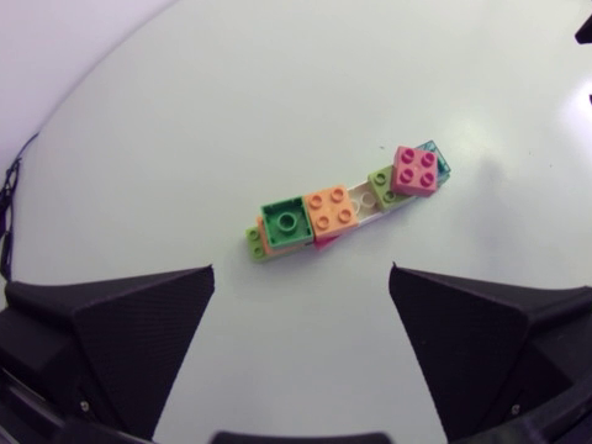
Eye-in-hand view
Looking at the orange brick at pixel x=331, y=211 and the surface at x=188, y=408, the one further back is the surface at x=188, y=408.
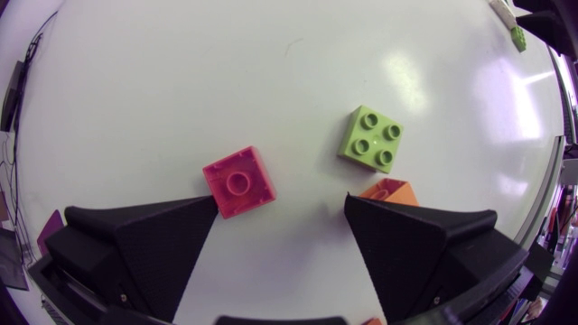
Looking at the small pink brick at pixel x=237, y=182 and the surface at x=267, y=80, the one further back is the surface at x=267, y=80.
